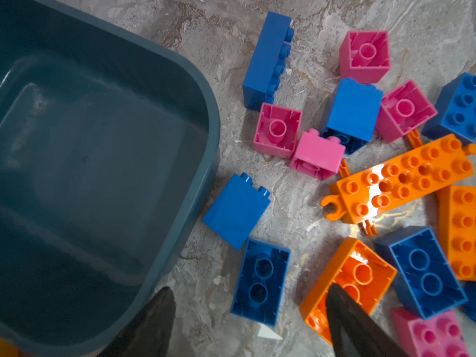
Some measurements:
Query: Which direction should the blue brick located at (x=265, y=265) be nudged, right or left, to bring it sideways toward the orange lego located at (x=468, y=222) in the picture?
Result: Right
Query: For the orange lego located at (x=468, y=222) to be deleted by the crop, which half of the frame should be trimmed off, left or right?
Result: Right
Query: If the photo were rotated a quarter turn counterclockwise, would the pink brick located at (x=317, y=156) end up nearer the bottom or top?
Result: Top
